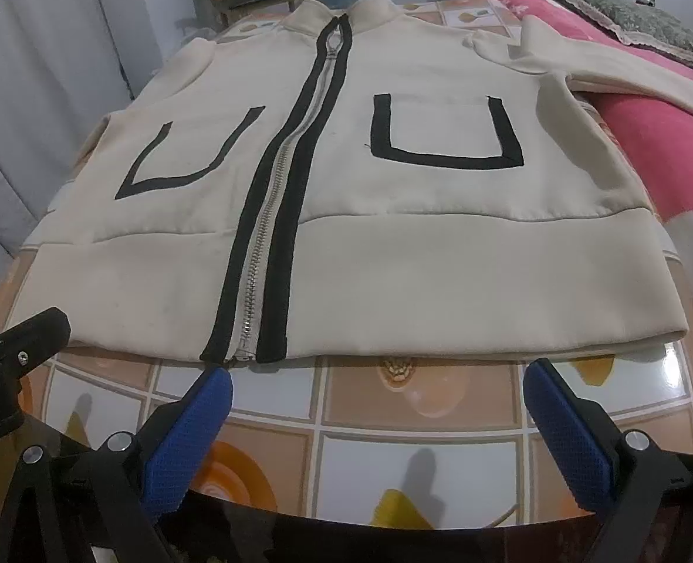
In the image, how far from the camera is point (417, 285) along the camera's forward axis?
7.49 inches

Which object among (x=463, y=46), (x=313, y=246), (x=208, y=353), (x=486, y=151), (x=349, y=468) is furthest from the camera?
(x=463, y=46)

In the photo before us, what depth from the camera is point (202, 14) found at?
1.53 m

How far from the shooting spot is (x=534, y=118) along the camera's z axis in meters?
0.27

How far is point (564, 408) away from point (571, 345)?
101 millimetres

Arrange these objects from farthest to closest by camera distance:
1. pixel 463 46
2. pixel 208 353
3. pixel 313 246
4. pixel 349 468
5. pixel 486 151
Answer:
pixel 463 46 → pixel 486 151 → pixel 313 246 → pixel 208 353 → pixel 349 468

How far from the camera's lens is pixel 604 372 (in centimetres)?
15.0

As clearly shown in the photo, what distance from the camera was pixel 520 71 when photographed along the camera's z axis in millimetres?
323

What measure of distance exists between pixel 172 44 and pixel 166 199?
1820 millimetres

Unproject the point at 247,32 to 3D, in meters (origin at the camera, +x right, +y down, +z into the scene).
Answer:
(-0.191, -0.449, 0.528)

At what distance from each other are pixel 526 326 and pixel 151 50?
6.473 ft

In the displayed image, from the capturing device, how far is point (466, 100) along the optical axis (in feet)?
1.00

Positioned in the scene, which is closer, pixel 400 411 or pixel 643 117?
pixel 400 411

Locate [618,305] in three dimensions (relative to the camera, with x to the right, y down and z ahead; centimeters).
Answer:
(15.2, 1.5, 16.1)

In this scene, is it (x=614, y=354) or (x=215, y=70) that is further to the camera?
(x=215, y=70)

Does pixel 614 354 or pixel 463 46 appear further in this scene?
pixel 463 46

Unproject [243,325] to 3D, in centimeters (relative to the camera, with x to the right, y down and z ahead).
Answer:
(-5.4, 2.3, 18.5)

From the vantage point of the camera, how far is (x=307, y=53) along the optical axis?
428 millimetres

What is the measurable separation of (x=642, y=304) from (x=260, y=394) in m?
0.22

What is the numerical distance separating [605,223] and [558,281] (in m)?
0.06

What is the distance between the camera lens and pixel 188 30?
1514mm

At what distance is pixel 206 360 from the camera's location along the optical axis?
0.18 metres

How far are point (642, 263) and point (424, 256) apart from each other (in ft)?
0.47
